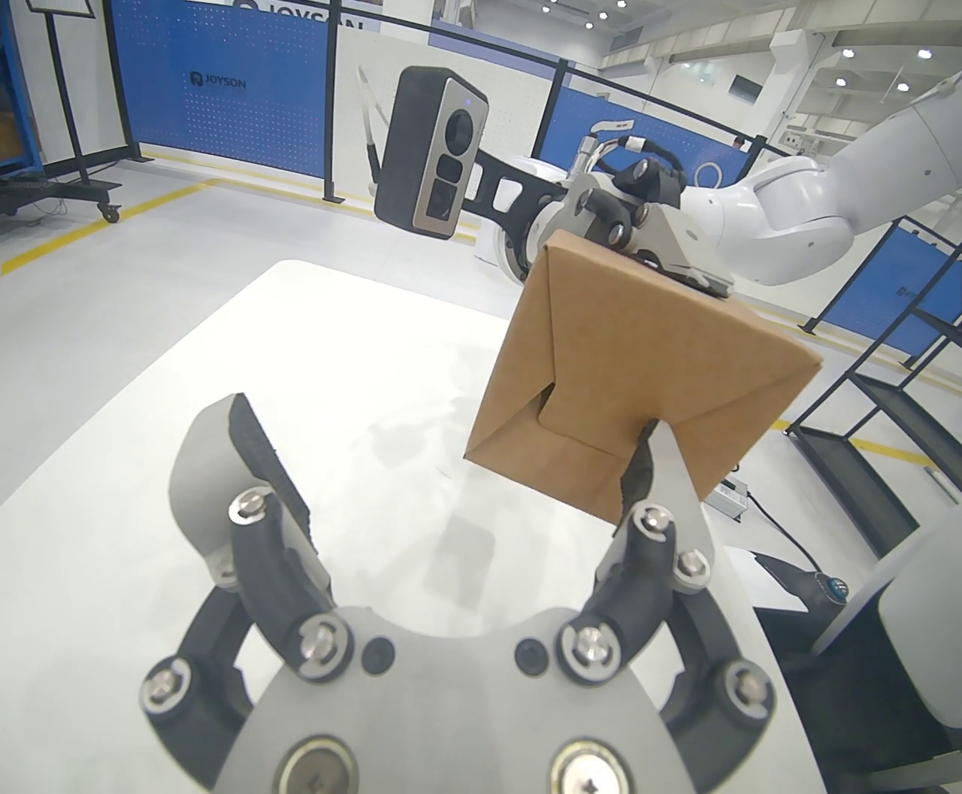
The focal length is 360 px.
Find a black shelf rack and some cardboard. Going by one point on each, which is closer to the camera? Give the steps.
Black shelf rack: at (853, 475), depth ≈ 150.5 cm
Cardboard: at (609, 346), depth ≈ 10.8 cm
Depths: 10.8 < 150.5
Closer to the camera: cardboard
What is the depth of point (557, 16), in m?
4.129
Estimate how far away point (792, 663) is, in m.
0.557
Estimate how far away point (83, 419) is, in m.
0.924
